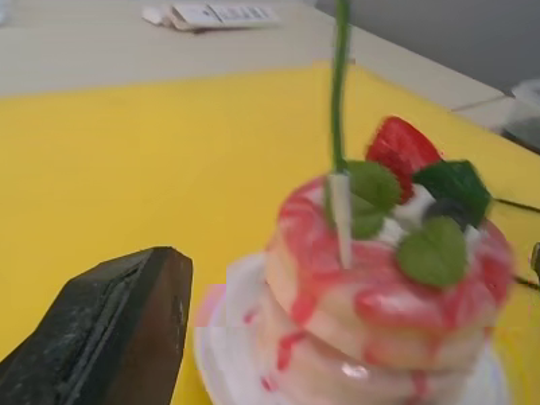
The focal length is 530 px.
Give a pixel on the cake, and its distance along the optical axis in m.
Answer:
(385, 287), 0.143 m

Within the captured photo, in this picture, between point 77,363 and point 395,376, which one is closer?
point 77,363

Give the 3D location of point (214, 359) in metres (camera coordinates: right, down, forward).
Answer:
(-0.019, 0.054, 0.184)

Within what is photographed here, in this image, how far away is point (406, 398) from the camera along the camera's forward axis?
0.156 metres

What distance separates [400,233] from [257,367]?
0.067 meters

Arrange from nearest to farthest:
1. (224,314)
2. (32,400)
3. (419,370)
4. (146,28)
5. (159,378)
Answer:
(32,400) < (159,378) < (419,370) < (224,314) < (146,28)

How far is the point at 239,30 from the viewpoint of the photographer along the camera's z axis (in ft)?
2.101

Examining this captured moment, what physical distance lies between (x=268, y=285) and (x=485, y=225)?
7.3cm

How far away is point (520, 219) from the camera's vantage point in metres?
0.323

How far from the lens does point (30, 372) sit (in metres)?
0.063

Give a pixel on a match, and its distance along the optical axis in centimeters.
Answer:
(525, 207), 33.9 centimeters

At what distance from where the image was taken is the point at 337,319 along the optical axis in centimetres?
14.9

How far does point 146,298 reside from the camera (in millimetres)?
76

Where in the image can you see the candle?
(338,57)

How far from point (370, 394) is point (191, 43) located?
47.4 cm

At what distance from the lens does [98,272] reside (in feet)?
0.268

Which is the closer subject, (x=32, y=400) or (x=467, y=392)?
(x=32, y=400)

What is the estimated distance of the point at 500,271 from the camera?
154 mm

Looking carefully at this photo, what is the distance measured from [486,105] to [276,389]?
499 millimetres

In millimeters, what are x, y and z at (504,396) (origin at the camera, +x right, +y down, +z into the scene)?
(84, 70, 185)
